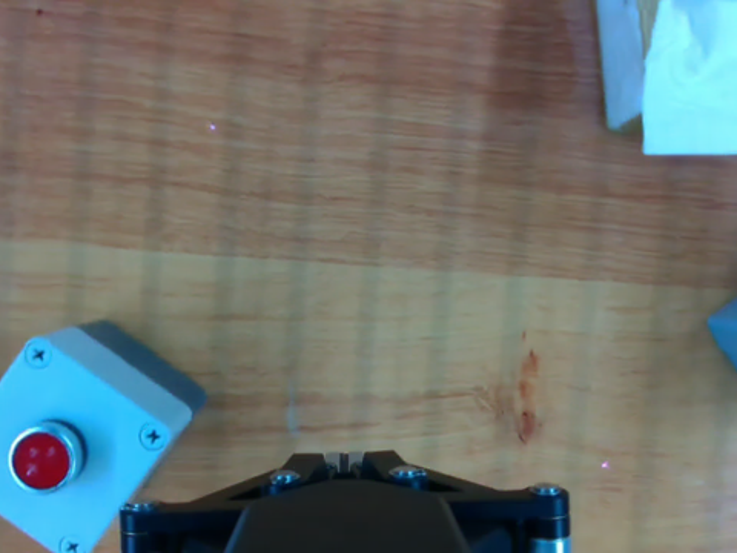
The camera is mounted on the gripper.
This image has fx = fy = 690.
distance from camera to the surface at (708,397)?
391 mm
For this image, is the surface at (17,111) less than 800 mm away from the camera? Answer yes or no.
yes
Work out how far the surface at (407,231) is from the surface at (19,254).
213 mm
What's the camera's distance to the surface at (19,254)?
376 mm
